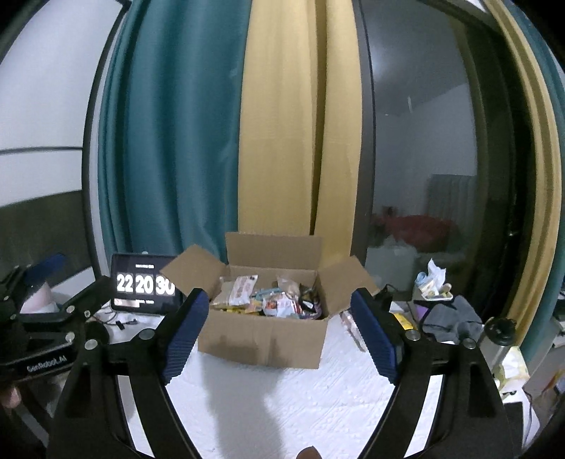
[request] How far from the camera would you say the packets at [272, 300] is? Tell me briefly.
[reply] About 465 mm from the camera.
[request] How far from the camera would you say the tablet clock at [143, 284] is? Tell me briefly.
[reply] About 521 mm from the camera.
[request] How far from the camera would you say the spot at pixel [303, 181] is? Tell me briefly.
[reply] About 520 mm from the camera.
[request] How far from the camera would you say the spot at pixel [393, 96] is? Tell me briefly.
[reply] About 640 mm from the camera.
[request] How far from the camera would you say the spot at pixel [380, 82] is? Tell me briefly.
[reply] About 619 mm from the camera.
